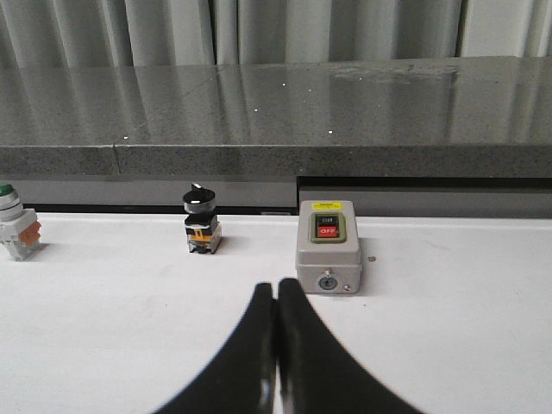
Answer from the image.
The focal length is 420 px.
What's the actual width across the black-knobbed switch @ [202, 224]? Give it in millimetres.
34mm.
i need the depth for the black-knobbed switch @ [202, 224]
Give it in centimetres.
45.1cm.
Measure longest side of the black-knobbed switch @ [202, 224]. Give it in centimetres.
7.7cm.
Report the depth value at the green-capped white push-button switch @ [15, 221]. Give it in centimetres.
45.2cm.
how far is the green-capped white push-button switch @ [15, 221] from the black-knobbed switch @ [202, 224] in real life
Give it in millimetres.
197mm.
